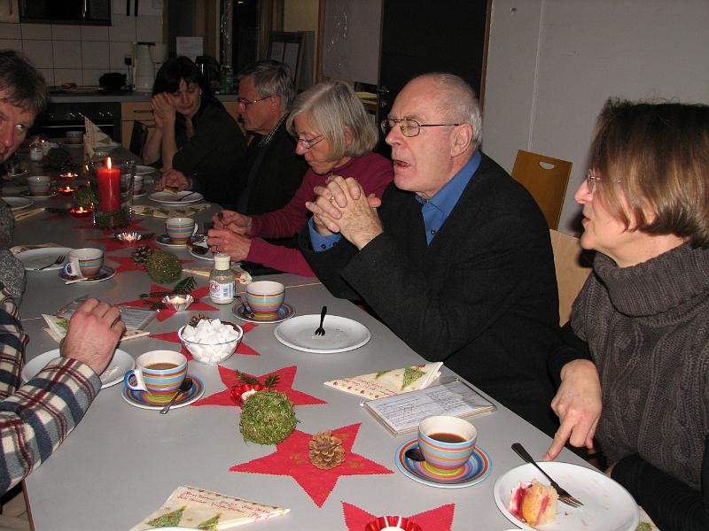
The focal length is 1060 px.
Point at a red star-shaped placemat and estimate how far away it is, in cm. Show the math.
Location: (310, 473)
Edge pixels: (229, 469), (388, 469)
Span in pixels = 388 - 229 = 159 px
Physical span ≈ 24.5 cm
Depth = focal length · physical span / span in pixels = 1060 · 24.5 / 159 = 163.3 cm
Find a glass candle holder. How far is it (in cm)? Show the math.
Location: (112, 191)
Edge pixels: (110, 157), (113, 227)
Span in pixels = √((113 - 110)² + (227 - 157)²) = 70 px
Physical span ≈ 18.9 cm
Depth = focal length · physical span / span in pixels = 1060 · 18.9 / 70 = 286.2 cm
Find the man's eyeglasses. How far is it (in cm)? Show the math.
Location: (408, 126)
Edge pixels: (379, 125), (458, 125)
Span in pixels = 458 - 379 = 79 px
Physical span ≈ 16.3 cm
Depth = focal length · physical span / span in pixels = 1060 · 16.3 / 79 = 218.7 cm
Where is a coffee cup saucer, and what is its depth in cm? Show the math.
Location: (439, 480)
Edge pixels: (396, 465), (489, 473)
Span in pixels = √((489 - 396)² + (473 - 465)²) = 93 px
Physical span ≈ 14.3 cm
Depth = focal length · physical span / span in pixels = 1060 · 14.3 / 93 = 163.0 cm
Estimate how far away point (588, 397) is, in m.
1.828
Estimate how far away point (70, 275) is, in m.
2.367
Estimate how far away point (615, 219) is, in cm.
176.4
